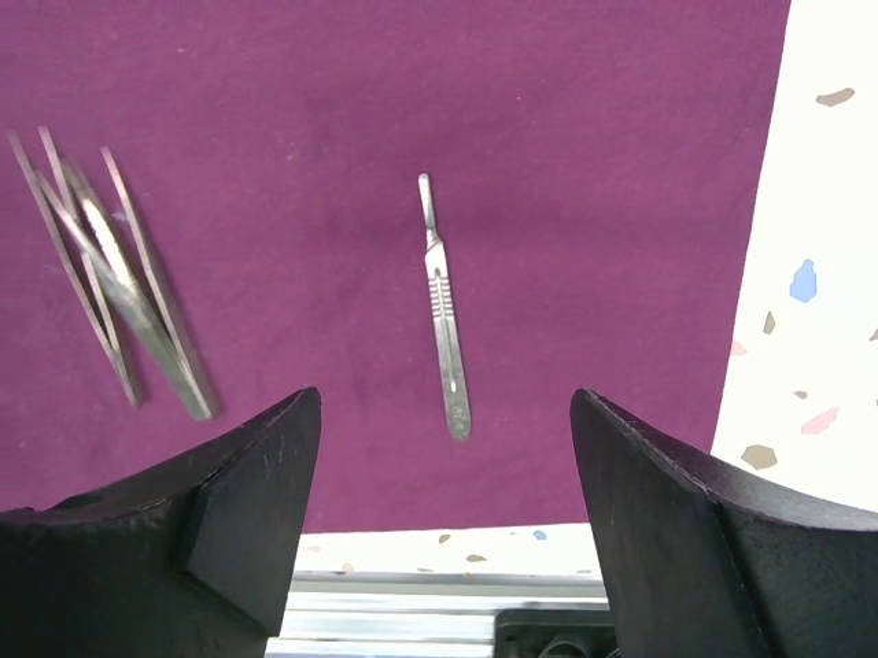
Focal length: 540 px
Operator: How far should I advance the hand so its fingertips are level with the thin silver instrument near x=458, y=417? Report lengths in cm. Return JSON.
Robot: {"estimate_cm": 6.4}
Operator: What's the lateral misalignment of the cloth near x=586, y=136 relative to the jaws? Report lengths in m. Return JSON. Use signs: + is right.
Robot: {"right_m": 0.056}
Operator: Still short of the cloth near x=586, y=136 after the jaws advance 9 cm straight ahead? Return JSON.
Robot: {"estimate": true}
